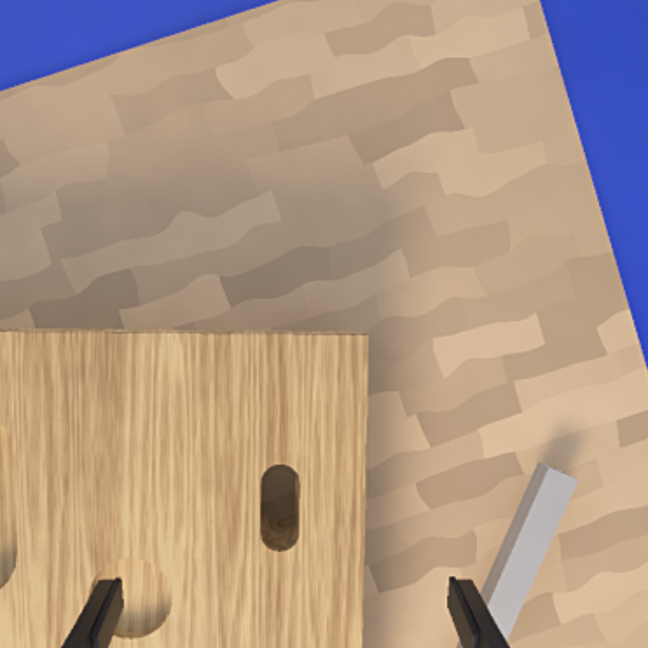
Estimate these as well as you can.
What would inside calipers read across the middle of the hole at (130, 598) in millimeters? 27
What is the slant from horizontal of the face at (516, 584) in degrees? 0
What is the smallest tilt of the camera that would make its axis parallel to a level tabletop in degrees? 84
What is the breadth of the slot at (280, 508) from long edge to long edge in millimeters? 13
